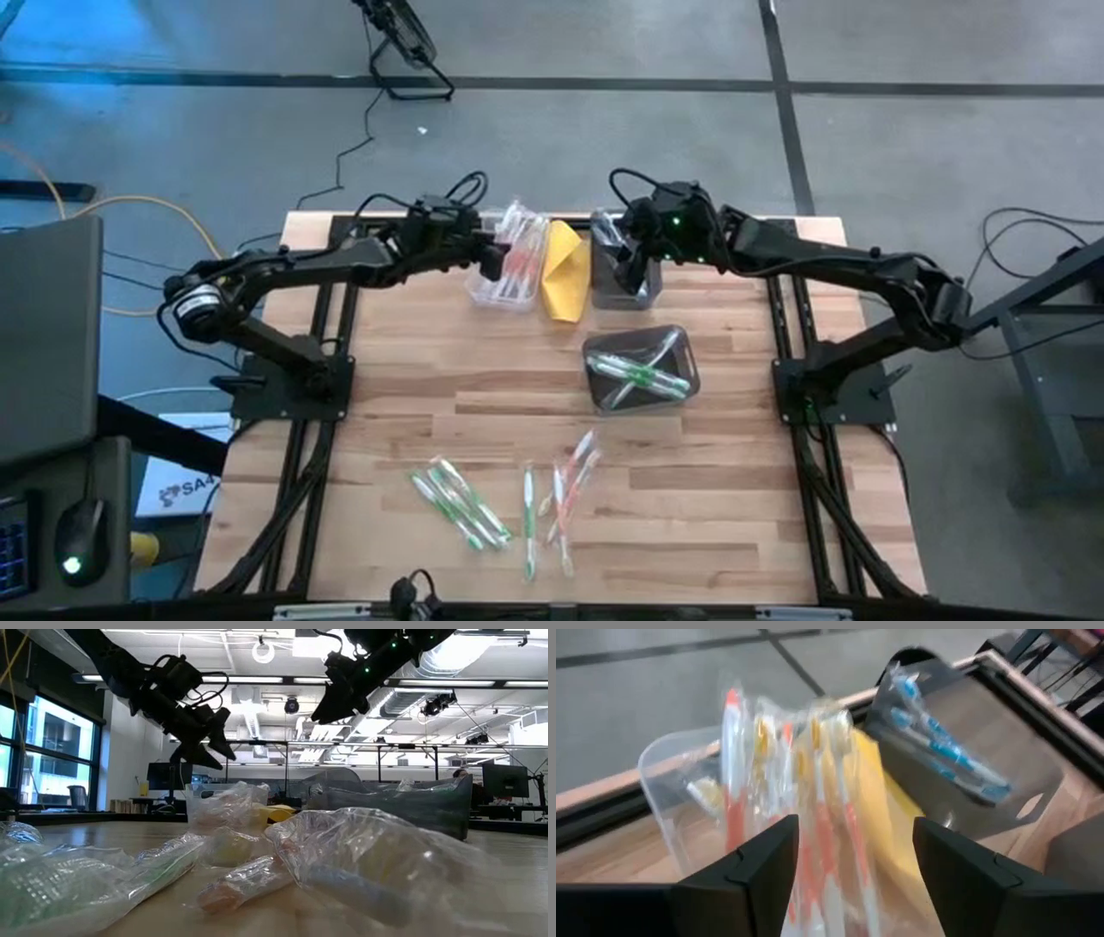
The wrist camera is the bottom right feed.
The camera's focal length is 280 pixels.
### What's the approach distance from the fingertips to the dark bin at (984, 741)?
Approximately 13.2 inches.

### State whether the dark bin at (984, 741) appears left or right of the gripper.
Right.

